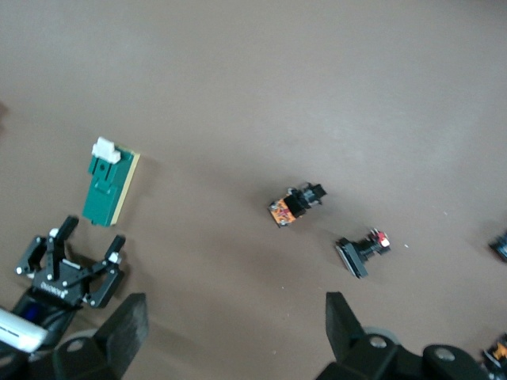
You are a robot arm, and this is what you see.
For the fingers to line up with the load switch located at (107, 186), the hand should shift 20.4 cm to the left.
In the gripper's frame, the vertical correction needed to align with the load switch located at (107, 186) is 3.4 cm up.
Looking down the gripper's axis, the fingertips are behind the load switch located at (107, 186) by 29.1 cm.
